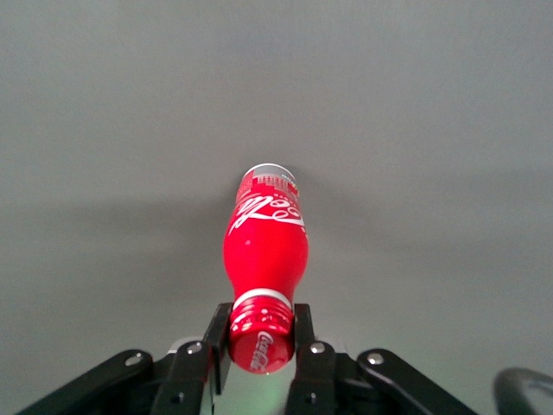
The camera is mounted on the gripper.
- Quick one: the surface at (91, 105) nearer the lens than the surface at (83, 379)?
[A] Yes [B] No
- B
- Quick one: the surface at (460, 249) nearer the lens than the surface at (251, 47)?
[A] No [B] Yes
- A
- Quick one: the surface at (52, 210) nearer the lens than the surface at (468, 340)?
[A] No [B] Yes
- B
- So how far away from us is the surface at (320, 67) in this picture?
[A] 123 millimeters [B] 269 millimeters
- B
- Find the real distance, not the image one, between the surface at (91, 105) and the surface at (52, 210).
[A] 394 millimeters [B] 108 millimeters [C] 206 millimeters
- B
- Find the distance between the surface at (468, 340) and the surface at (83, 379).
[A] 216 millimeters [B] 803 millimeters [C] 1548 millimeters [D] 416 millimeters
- D
